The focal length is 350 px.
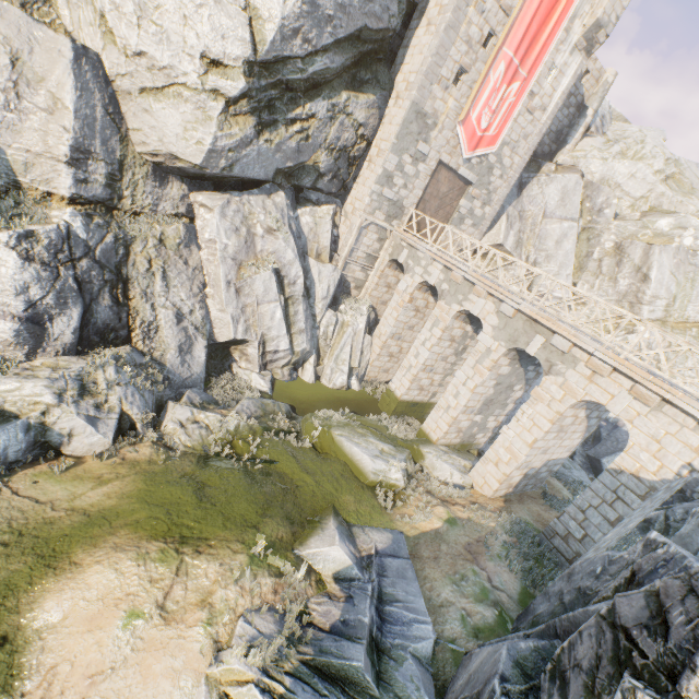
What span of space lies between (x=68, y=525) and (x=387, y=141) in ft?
61.9

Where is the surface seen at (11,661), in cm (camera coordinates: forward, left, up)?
(582, 563, -520)

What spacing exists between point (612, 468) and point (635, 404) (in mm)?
1973

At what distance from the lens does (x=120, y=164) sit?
41.2 feet

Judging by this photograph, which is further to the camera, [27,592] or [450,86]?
[450,86]

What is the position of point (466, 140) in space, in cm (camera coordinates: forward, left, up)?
(1819, -611, 1088)

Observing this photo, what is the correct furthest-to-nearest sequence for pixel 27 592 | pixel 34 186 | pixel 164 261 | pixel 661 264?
pixel 661 264 → pixel 164 261 → pixel 34 186 → pixel 27 592

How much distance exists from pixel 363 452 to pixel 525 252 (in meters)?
19.7

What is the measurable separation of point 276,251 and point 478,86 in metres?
12.8

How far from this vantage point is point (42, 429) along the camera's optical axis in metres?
9.16

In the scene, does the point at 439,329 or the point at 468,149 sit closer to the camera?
the point at 439,329

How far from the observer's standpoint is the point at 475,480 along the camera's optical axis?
13.7 metres

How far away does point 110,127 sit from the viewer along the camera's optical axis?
40.3 ft

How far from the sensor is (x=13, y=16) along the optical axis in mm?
10664

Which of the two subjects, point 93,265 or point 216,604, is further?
point 93,265

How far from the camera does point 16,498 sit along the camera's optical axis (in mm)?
8203

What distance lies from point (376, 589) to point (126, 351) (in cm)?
1051

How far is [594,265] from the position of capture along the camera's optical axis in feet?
83.3

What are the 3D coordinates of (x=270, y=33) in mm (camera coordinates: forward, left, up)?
(12023, 2724, 10877)

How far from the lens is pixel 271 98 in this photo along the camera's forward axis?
13.8 metres

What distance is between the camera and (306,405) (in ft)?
53.7

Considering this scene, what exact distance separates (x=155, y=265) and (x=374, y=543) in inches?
485

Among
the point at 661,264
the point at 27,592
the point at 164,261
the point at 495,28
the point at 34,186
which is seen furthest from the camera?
the point at 661,264
